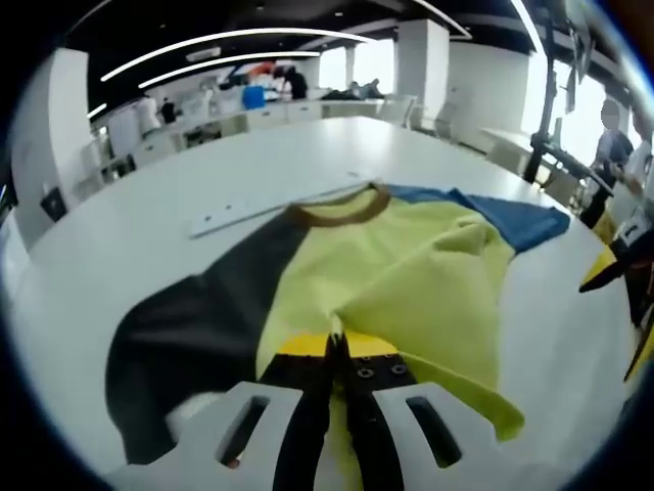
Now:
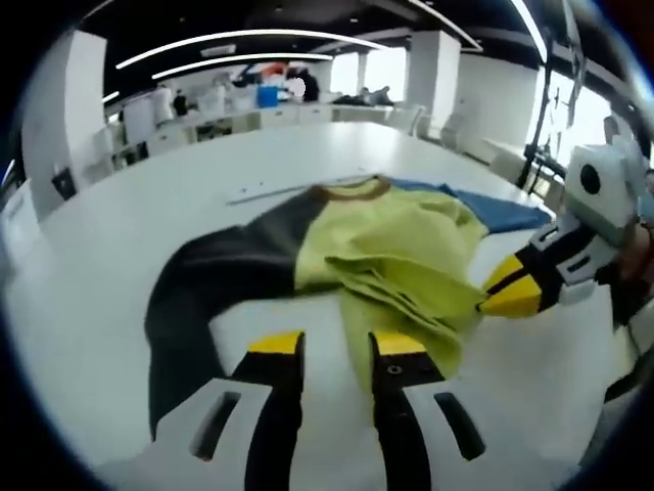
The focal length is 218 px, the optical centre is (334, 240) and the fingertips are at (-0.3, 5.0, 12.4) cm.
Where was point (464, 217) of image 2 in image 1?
[487, 237]
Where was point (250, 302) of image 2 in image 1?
[208, 393]
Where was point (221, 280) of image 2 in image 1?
[171, 364]
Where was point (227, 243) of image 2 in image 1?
[180, 304]
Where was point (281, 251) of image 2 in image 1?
[243, 318]
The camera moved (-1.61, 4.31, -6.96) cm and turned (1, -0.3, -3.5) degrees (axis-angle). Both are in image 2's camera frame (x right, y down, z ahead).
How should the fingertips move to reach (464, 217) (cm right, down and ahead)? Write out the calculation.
Same point in image 1: (487, 237)
Lens distortion: too large to triangulate
Depth ~ 27.6 cm
Right of the camera ~ 19.0 cm
Down from the camera ~ -3.4 cm
From the fingertips = (right, down, depth) - fingertips = (19.0, -3.4, 27.6) - (-0.3, 5.0, 12.4) = (19.3, -8.4, 15.2) cm
Would the fingertips close on that exact spot? no
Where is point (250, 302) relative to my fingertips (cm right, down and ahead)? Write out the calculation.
Same point in image 1: (208, 393)
Lens distortion: too large to triangulate
Depth ~ 16.8 cm
Right of the camera ~ -7.0 cm
Down from the camera ~ 5.1 cm
From the fingertips = (right, down, depth) - fingertips = (-7.0, 5.1, 16.8) - (-0.3, 5.0, 12.4) = (-6.7, 0.1, 4.4) cm
Would the fingertips close on that exact spot? no
